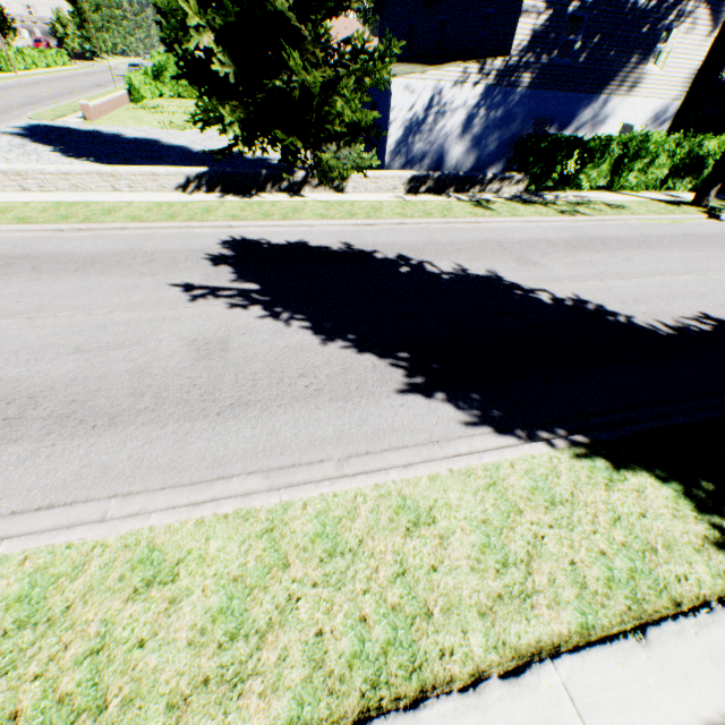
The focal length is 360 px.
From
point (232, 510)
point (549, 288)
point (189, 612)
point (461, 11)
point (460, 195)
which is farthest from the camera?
point (461, 11)

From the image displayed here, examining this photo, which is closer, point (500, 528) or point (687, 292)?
point (500, 528)

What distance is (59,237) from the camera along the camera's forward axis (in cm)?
923

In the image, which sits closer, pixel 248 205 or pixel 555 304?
pixel 555 304

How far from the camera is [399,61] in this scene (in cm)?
2025

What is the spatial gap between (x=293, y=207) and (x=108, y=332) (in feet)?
24.6

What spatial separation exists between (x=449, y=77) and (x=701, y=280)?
12288 mm

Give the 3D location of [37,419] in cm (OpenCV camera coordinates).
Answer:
(-435, 77, 486)

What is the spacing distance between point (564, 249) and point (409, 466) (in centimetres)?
971

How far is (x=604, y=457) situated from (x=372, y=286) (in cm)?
553

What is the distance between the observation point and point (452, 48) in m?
19.2

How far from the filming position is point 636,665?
318 cm

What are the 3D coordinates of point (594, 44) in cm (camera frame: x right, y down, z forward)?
(998, -1369, 1562)

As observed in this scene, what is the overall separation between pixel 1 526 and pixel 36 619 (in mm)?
1285

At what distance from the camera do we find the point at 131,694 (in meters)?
2.81

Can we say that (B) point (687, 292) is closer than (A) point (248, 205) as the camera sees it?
Yes

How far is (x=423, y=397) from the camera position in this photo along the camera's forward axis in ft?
18.7

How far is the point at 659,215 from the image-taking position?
14250 mm

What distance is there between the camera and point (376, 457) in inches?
189

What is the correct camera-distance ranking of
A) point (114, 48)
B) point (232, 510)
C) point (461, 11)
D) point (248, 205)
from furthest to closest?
point (114, 48), point (461, 11), point (248, 205), point (232, 510)

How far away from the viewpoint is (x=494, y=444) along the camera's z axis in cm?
509

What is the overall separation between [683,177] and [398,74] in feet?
47.1

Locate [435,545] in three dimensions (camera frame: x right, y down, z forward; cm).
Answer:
(78, 194, 385)
